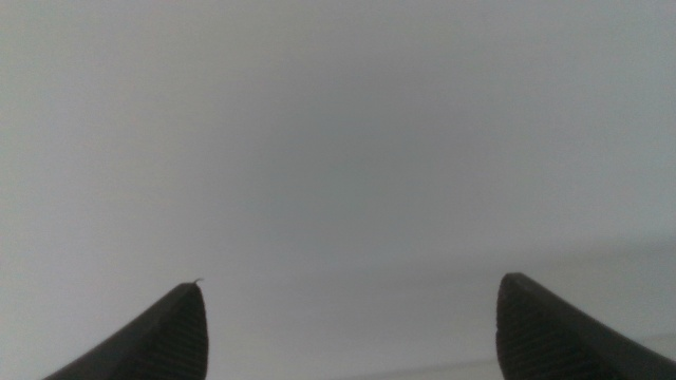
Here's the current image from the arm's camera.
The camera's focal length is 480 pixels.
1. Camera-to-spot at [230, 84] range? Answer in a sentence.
The z-distance from the camera to the spot at [230, 84] is 44.2 cm.
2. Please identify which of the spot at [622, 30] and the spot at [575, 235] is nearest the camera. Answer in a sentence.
Of the spot at [575, 235] and the spot at [622, 30], the one nearer the lens is the spot at [622, 30].
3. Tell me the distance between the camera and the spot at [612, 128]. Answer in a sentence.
The z-distance from the camera to the spot at [612, 128] is 48.6 cm.
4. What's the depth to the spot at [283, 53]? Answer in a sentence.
The estimated depth of the spot at [283, 53] from the camera is 43.0 cm.
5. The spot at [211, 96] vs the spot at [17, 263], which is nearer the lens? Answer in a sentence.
Of the spot at [211, 96] and the spot at [17, 263], the shallower in depth is the spot at [211, 96].
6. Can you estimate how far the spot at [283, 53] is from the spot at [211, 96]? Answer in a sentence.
The vector from the spot at [211, 96] to the spot at [283, 53] has a length of 7.9 cm.
